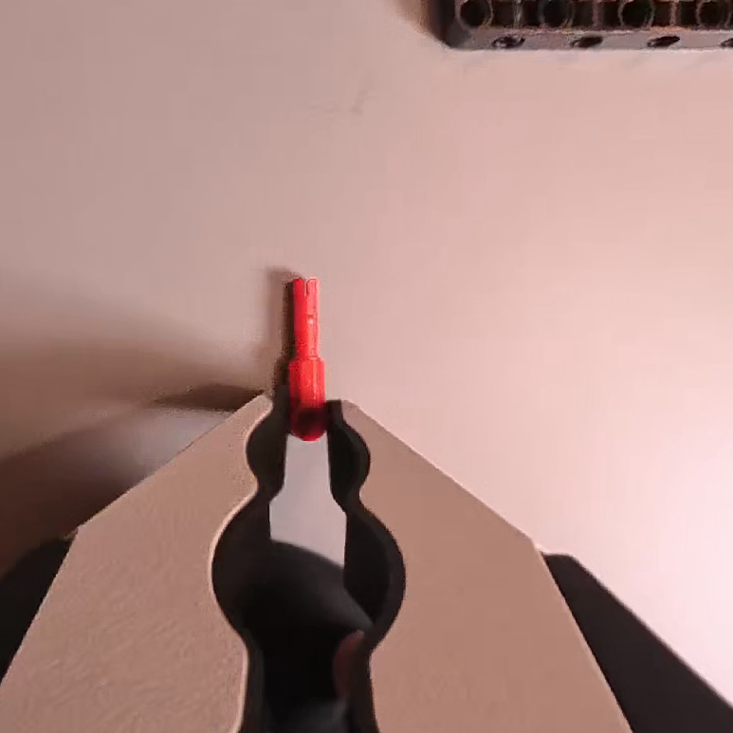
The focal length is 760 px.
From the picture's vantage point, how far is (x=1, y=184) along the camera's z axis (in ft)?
0.475

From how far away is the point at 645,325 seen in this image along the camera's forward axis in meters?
0.172

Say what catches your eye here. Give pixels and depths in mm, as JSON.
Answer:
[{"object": "red pin", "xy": [304, 360], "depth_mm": 150}]

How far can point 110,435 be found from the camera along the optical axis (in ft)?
0.488

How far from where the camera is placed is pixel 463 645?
0.079 metres

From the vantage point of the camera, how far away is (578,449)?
0.169 m

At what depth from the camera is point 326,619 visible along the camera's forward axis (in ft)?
0.468
